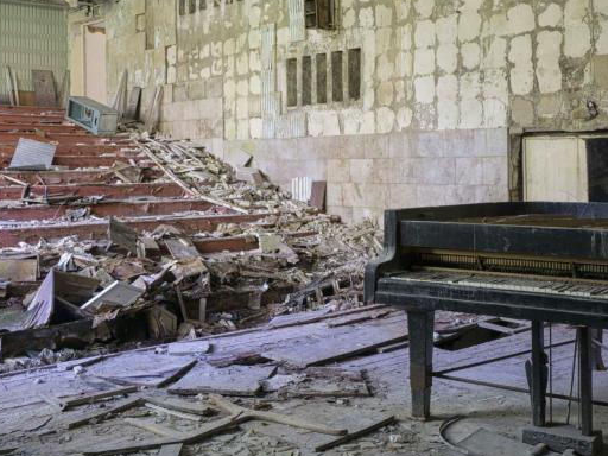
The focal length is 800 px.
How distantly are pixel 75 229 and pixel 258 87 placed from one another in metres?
5.11

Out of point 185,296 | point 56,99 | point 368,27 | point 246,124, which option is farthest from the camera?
point 56,99

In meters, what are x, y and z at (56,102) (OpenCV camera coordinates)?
(-6.27, -3.18, 20.01)

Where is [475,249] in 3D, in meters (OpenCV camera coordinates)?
(0.86, 0.11, 4.00)

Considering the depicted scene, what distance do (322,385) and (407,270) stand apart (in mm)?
1248

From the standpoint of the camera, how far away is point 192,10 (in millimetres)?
15327

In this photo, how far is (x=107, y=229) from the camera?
9732 millimetres

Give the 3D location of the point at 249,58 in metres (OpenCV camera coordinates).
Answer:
(-0.95, -2.98, 13.85)

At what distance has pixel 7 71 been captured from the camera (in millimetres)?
19317

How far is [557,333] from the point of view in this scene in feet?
20.8

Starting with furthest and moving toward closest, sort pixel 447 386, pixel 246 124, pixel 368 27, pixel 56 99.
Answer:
pixel 56 99 > pixel 246 124 > pixel 368 27 > pixel 447 386

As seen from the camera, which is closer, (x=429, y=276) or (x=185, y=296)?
(x=429, y=276)

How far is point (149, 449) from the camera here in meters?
4.00

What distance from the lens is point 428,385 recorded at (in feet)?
14.2

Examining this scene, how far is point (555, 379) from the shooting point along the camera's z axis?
5.13 metres

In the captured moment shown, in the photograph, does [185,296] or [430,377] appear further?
[185,296]

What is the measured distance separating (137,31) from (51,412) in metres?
13.6

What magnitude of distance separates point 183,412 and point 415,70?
734cm

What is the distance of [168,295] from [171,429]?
413 centimetres

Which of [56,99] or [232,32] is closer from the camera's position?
[232,32]

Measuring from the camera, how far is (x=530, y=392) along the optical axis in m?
4.04

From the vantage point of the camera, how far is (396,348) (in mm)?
6049

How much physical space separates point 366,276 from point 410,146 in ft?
23.0
